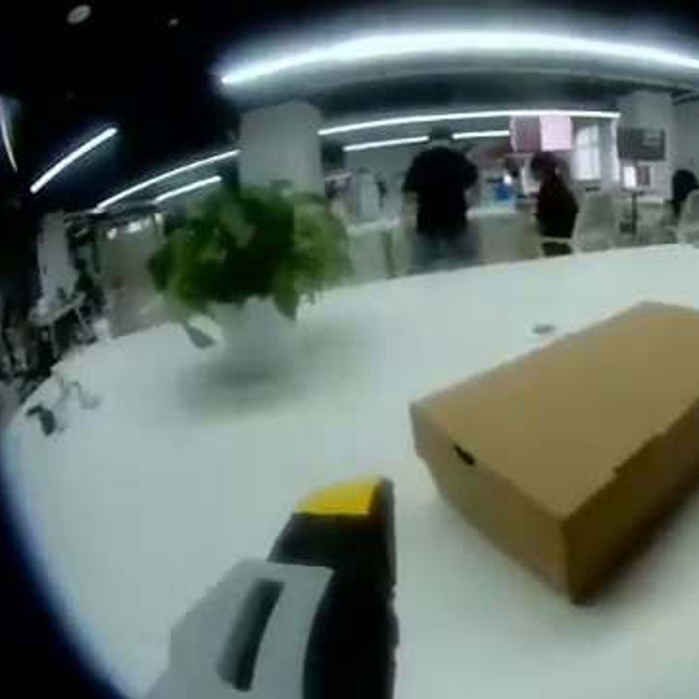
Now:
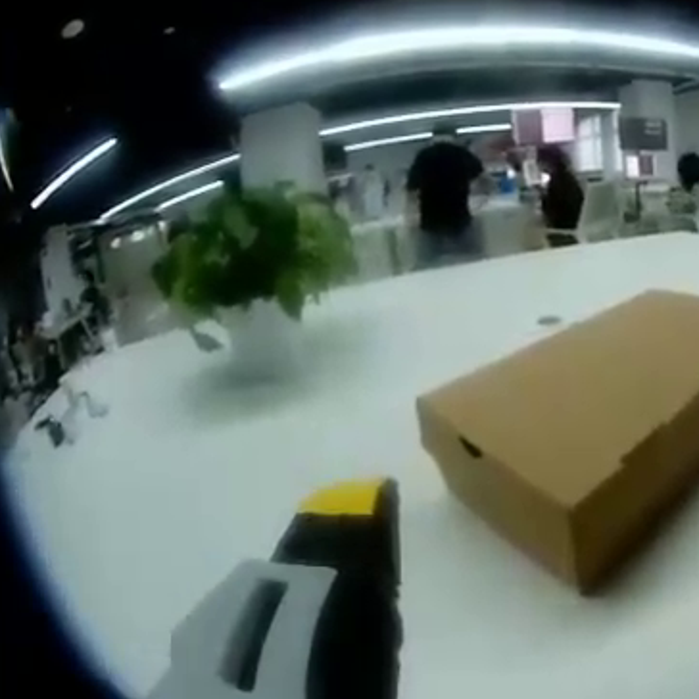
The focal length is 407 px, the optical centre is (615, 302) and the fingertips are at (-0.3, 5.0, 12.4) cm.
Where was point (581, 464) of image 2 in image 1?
[575, 473]
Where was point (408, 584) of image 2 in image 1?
[403, 585]
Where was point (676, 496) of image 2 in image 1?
[670, 506]
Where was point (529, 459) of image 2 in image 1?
[522, 468]
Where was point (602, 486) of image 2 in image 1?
[595, 496]
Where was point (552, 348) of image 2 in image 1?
[546, 357]
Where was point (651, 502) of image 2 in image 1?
[645, 512]
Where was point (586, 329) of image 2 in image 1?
[580, 339]
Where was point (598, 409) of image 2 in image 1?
[590, 422]
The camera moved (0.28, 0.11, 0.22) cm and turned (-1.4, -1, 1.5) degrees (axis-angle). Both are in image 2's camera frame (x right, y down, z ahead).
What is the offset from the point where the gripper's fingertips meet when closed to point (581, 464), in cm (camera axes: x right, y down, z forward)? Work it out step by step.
In image 1: (575, 473)
Lens distortion: small
Corrected for the turn = (575, 473) rotated by (1.4, 1, -1.5) degrees = (587, 462)
Shift in x = 587 - 581 = 6 px, too small to triangulate
Depth by eye ~ 19.4 cm
Right of the camera ~ -1.7 cm
Down from the camera ~ 8.2 cm
Offset = (right, down, depth) - fingertips = (-1.7, 8.2, 19.4) - (-0.3, 5.0, 12.4) = (-1.4, 3.2, 7.0) cm
Between the fingers? no
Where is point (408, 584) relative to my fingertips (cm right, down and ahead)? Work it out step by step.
In image 1: (403, 585)
Lens distortion: too large to triangulate
Depth by eye ~ 19.2 cm
Right of the camera ~ -13.6 cm
Down from the camera ~ 18.5 cm
Offset = (right, down, depth) - fingertips = (-13.6, 18.5, 19.2) - (-0.3, 5.0, 12.4) = (-13.3, 13.5, 6.8) cm
Between the fingers? no
